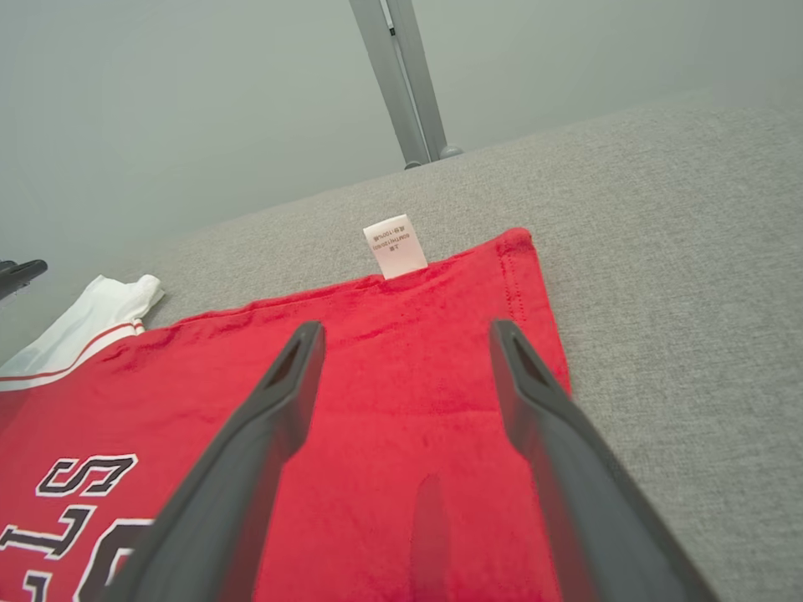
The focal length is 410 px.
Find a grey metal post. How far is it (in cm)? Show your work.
Pixel: (400, 84)
Edges: (379, 85), (427, 69)
Size in pixels = √((427 - 379)² + (85 - 69)²) = 51 px
Real size ≈ 6.8 cm
Distance from the camera = focal length × real size / size in pixels = 410 × 6.8 / 51 = 54.7 cm
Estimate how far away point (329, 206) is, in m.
0.359
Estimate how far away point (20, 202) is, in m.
0.763
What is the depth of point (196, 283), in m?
0.332
